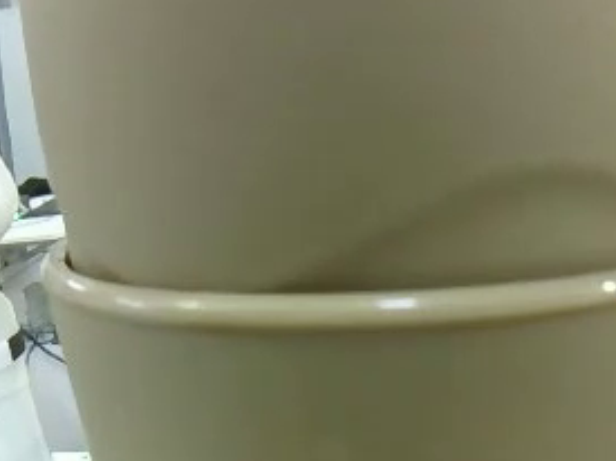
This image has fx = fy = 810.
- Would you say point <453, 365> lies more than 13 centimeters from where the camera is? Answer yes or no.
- no
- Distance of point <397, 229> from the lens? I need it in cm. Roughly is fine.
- I'd say 6 centimeters.
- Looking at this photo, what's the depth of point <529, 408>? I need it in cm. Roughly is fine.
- Somewhere near 6 centimeters.
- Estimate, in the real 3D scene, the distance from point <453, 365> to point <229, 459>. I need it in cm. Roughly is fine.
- About 2 centimeters, straight-line.
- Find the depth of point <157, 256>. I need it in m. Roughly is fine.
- Depth: 0.07 meters.
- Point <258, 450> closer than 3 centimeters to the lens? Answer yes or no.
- no
